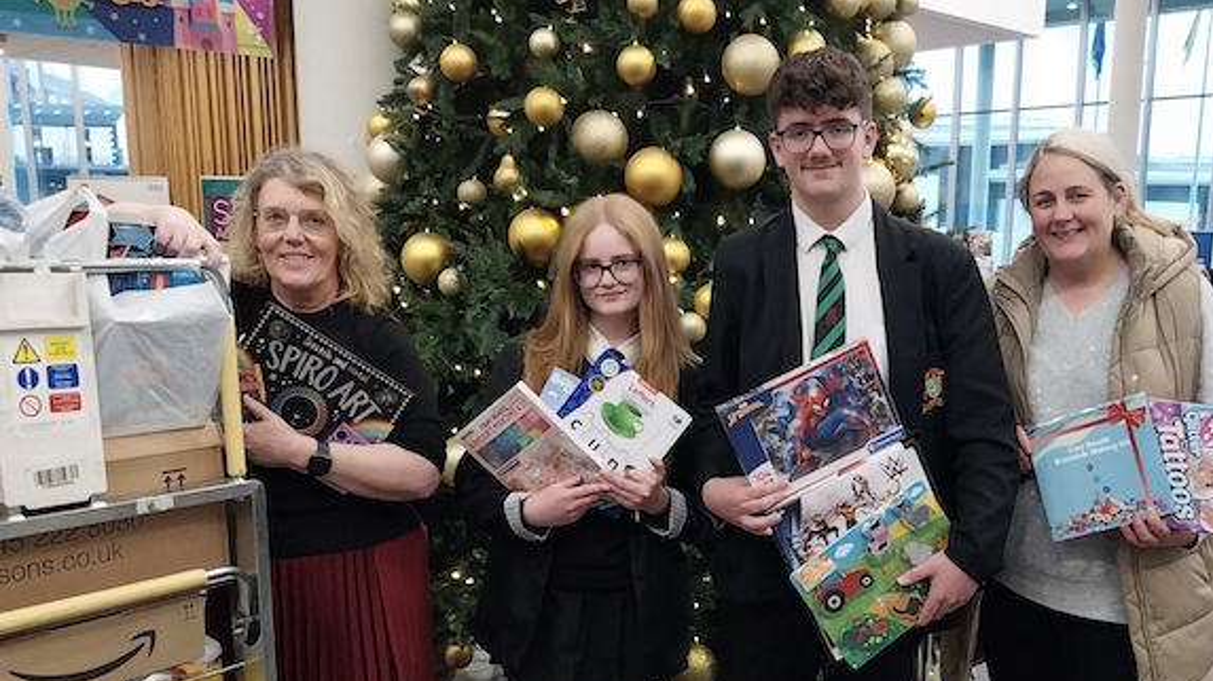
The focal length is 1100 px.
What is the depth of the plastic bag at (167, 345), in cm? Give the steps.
Endpoints: (176, 272), (176, 430)
Physical size ≈ 21.8 cm
Apparent size = 430 - 272 = 158 px
Distance from the camera = focal length * physical size / apparent size = 1100 * 21.8 / 158 = 151.8 cm
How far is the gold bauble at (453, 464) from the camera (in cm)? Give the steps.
Endpoints: (457, 435), (450, 488)
Physical size ≈ 13.8 cm
Apparent size = sqrt((457 - 450)^2 + (488 - 435)^2) = 53 px
Distance from the camera = focal length * physical size / apparent size = 1100 * 13.8 / 53 = 286.4 cm
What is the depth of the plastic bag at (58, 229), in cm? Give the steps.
Endpoints: (10, 236), (109, 235)
Physical size ≈ 13.3 cm
Apparent size = sqrt((109 - 10)^2 + (236 - 235)^2) = 99 px
Distance from the camera = focal length * physical size / apparent size = 1100 * 13.3 / 99 = 147.8 cm
